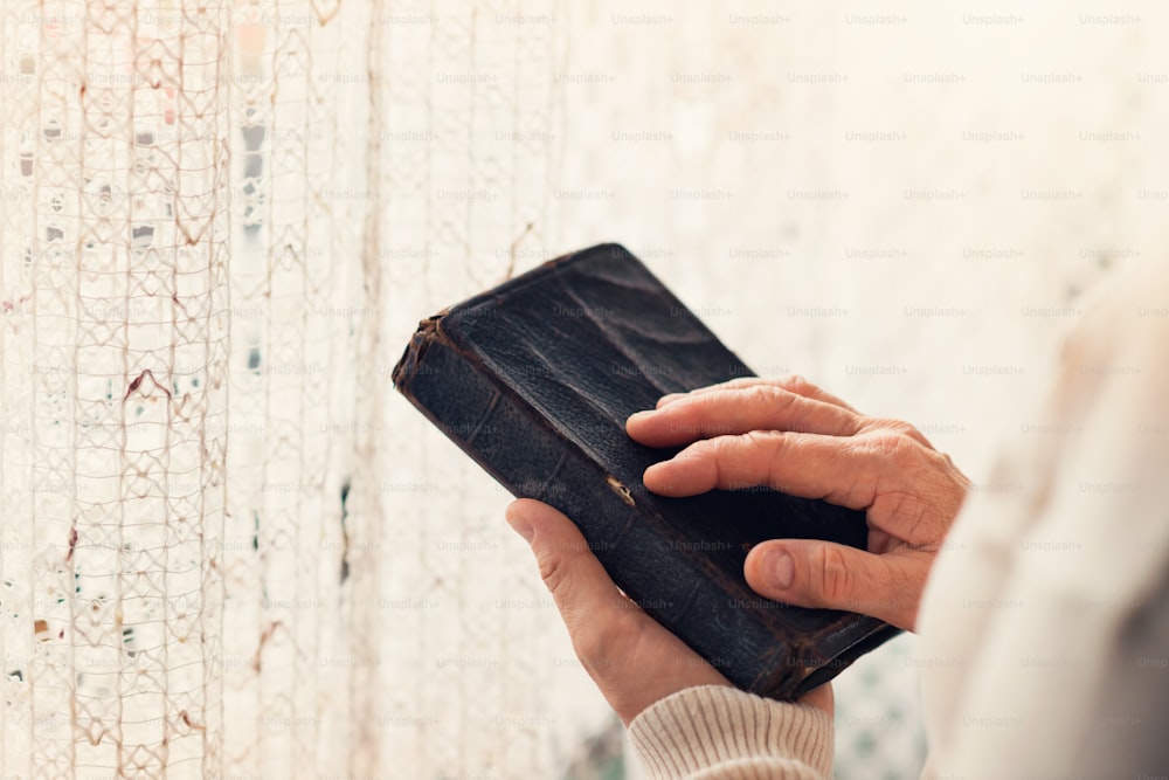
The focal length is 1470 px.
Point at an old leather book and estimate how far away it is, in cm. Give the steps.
Location: (586, 466)
Edges: (481, 294), (831, 676)
Span in pixels = sqrt((831 - 481)^2 + (676 - 294)^2) = 518 px
Physical span: about 16.5 cm
Distance = focal length * physical span / span in pixels = 1470 * 16.5 / 518 = 46.8 cm
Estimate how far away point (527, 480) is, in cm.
46.9
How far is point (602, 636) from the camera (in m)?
0.469
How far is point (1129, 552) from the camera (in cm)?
32.9
